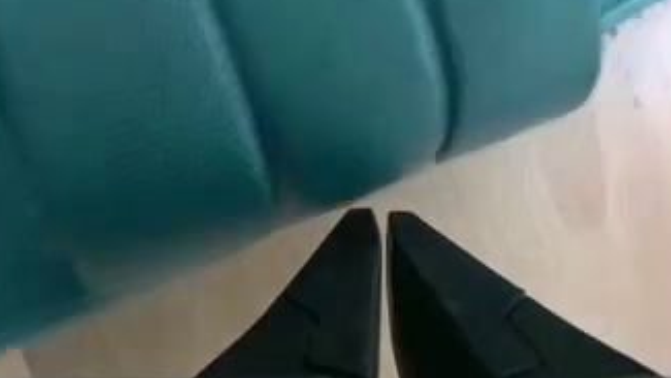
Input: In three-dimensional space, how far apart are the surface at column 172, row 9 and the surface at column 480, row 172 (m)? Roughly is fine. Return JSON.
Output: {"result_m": 0.10}
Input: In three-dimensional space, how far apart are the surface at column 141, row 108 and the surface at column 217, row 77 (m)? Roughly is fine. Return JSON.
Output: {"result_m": 0.01}
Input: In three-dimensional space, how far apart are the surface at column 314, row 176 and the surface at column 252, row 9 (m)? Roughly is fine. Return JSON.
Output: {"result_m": 0.02}
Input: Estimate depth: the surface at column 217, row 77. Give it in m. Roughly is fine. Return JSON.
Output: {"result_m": 0.07}
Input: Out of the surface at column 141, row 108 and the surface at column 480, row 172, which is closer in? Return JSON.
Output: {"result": "surface at column 141, row 108"}
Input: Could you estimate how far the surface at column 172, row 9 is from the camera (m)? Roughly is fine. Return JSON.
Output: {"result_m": 0.07}
